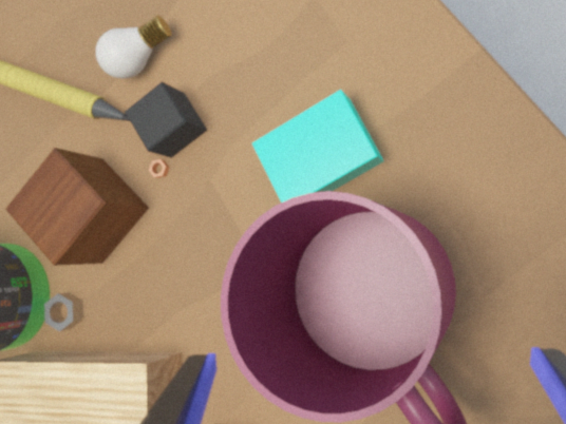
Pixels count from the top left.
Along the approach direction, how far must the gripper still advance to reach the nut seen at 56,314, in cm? 20.8 centimeters
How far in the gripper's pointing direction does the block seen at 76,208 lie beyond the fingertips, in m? 0.183 meters
